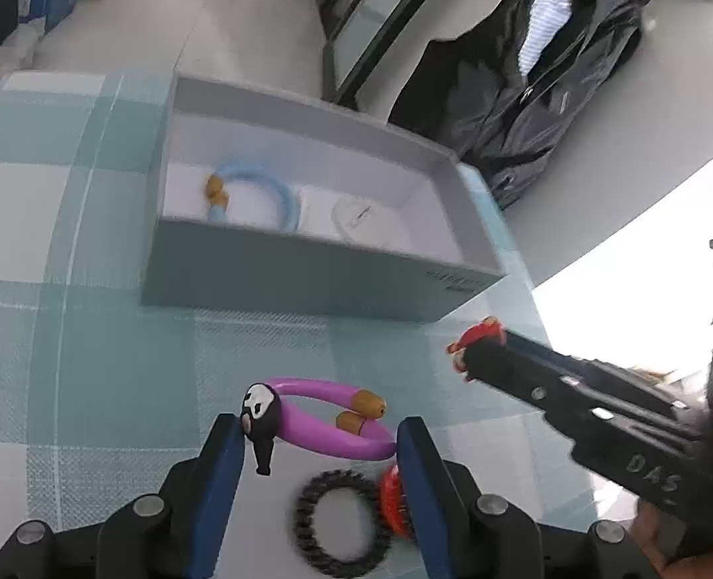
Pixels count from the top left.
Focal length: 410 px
So which is further, the black-and-white ghost-face charm at pixel (260, 414) or the grey box at pixel (306, 272)?
The grey box.
Are the camera and the checked teal tablecloth at pixel (52, 339) separated by more than 9 in? (yes/no)
No.
From where this photo was taken, how far away is the spot at (147, 184)?
7.7 in.
What's the depth to the spot at (404, 306)?
9.0 in.
